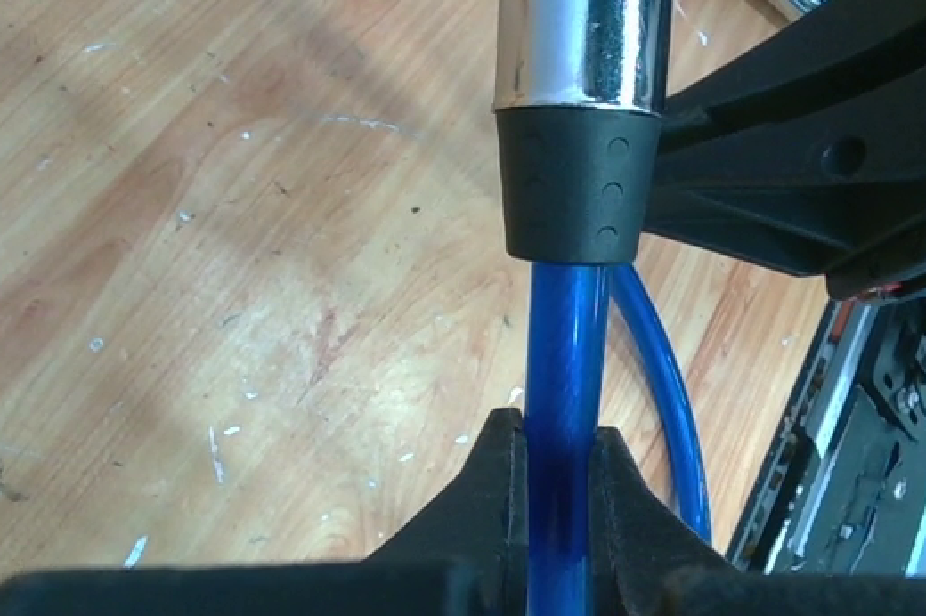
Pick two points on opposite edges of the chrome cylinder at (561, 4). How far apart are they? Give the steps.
Real size ≈ 2.2 cm
Edges: (500, 2), (668, 10)
Size in the image = √((668 − 500)² + (10 − 2)²) = 168 px
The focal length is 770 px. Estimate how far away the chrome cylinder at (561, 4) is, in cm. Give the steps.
Distance from the camera = focal length × real size / size in the image = 770 × 2.2 / 168 = 10.1 cm
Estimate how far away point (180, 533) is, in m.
0.20
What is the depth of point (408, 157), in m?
0.25
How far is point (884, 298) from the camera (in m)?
0.21
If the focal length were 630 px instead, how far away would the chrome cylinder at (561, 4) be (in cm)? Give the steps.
Distance from the camera = focal length × real size / size in the image = 630 × 2.2 / 168 = 8.2 cm
